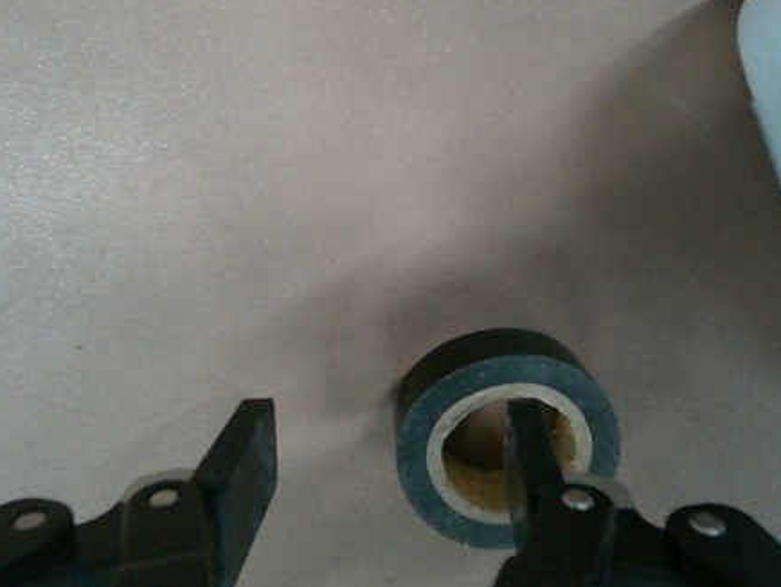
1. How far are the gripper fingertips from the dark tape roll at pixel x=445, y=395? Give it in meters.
0.023
